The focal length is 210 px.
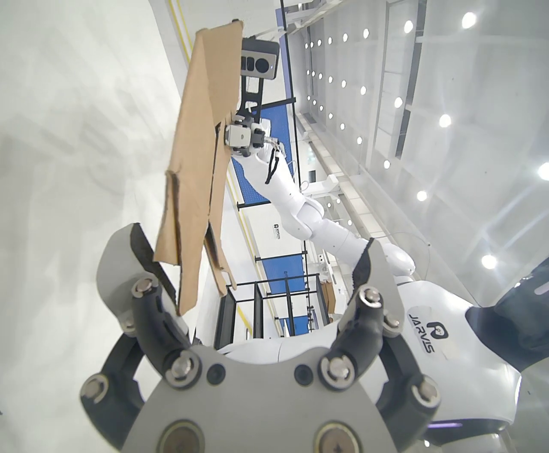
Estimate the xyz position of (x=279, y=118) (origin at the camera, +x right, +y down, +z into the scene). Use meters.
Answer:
(0.228, -1.464, 2.673)

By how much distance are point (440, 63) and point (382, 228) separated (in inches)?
131.77

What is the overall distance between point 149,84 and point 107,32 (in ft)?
0.354

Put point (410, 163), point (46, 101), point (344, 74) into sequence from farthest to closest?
point (344, 74) > point (410, 163) > point (46, 101)

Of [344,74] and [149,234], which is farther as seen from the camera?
[344,74]

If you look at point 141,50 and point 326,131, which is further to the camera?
point 326,131

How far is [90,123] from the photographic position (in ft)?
0.784

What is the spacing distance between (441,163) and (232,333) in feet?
13.539

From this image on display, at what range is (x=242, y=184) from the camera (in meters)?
3.356

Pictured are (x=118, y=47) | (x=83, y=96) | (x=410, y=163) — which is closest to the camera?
(x=83, y=96)

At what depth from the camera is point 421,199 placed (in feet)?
12.543

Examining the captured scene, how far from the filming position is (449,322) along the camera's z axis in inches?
14.01

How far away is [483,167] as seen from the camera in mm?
2664

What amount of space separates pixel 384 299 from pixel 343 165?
6591 mm

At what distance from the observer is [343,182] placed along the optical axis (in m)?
5.833

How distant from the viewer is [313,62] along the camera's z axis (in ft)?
18.644

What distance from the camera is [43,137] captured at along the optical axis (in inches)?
7.12

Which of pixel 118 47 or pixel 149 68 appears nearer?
pixel 118 47

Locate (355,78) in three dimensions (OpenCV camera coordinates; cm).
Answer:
(221.9, -359.6, 470.1)

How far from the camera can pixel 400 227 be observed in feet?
14.674

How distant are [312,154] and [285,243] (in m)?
3.465

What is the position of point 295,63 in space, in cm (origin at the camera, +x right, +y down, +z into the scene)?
(95.3, -483.8, 576.5)

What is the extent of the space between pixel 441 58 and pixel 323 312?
4.016 meters
